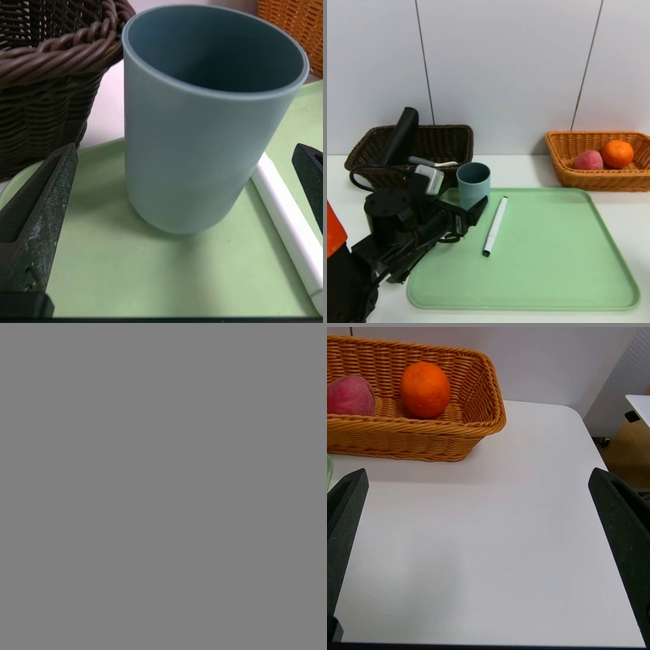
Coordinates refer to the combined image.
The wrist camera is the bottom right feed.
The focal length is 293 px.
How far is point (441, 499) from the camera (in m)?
0.374
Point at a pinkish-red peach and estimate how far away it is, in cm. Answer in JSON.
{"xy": [348, 395], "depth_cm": 35.3}
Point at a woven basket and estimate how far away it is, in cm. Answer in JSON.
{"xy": [377, 434], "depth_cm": 34.5}
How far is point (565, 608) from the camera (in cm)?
30.2
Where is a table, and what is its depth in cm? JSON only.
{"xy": [459, 542], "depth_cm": 33.8}
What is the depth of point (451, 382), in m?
0.471
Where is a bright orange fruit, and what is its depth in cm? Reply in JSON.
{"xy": [425, 389], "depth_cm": 39.5}
